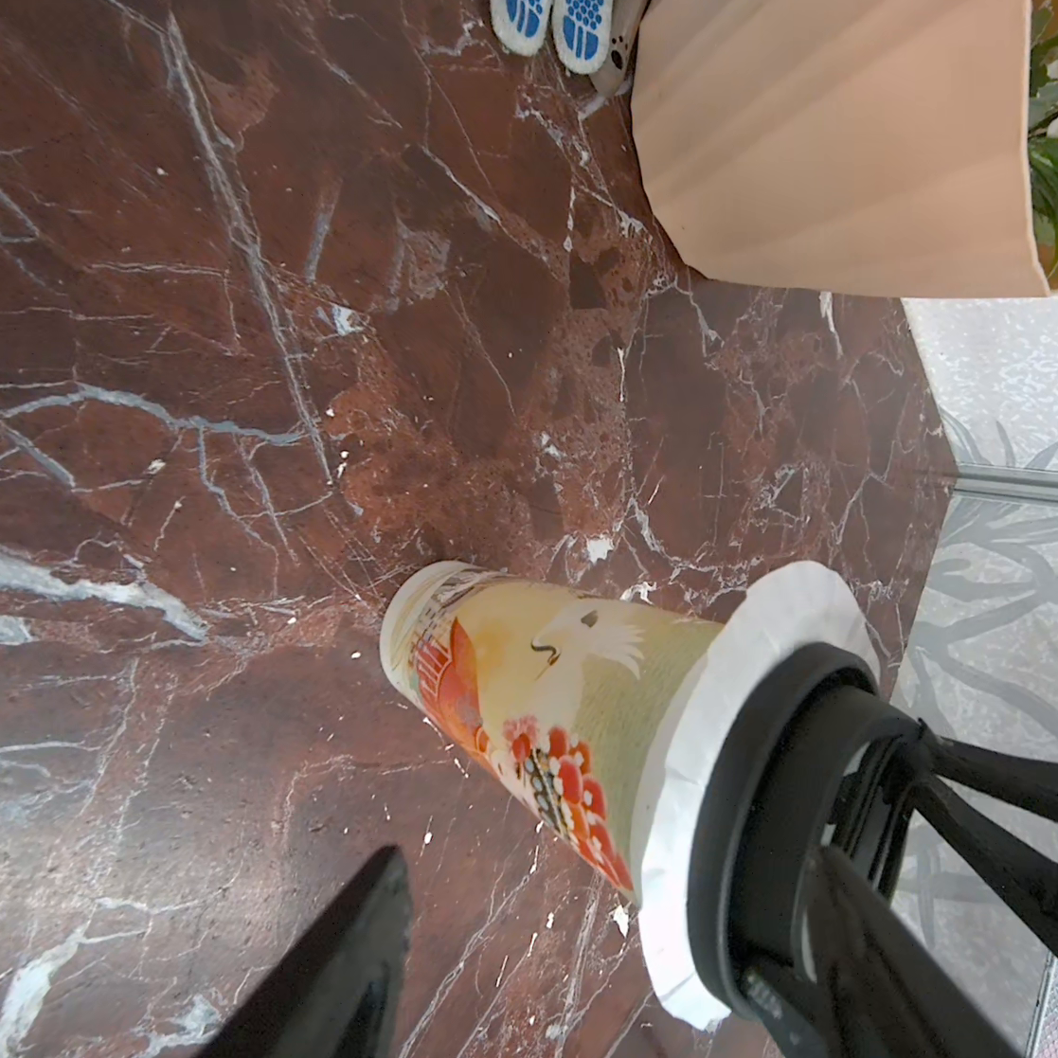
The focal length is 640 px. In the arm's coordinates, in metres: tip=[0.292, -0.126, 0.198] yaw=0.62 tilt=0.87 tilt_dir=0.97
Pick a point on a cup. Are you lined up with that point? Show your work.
Cup: at (546, 673)
Spot straight below the gripper: (202, 597)
Offset right in the picture: about 0.060 m
Offset up in the picture: about -0.014 m
Picture right, in the arm's axes = (cos(yaw), sin(yaw)) = (cos(0.62), sin(0.62)) = (0.814, 0.581)
Picture up, in the arm's axes = (-sin(yaw), cos(yaw)) = (-0.581, 0.814)
Move = offset right * picture right + offset up * picture up = 0.060 * (0.814, 0.581) + (-0.014) * (-0.581, 0.814) = (0.057, 0.023) m
Goal = tip + move = (0.292, -0.126) + (0.057, 0.023) = (0.349, -0.103) m
Distance to move = sqrt(0.057^2 + 0.023^2) = 0.061 m
Lined up (within 0.02 m)? 0.061 >= 0.02, so no
